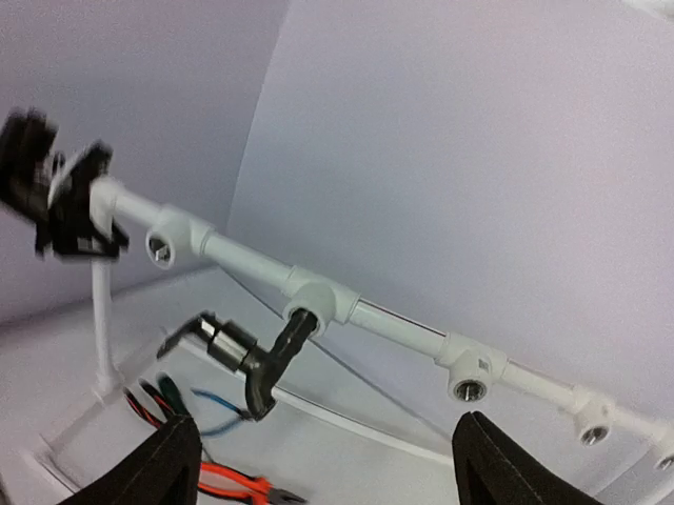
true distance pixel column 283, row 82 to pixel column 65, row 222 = 59.0 cm
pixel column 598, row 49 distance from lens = 41.6 cm
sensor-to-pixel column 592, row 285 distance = 50.4 cm
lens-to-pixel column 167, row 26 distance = 52.9 cm
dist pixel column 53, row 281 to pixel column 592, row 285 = 101.3 cm
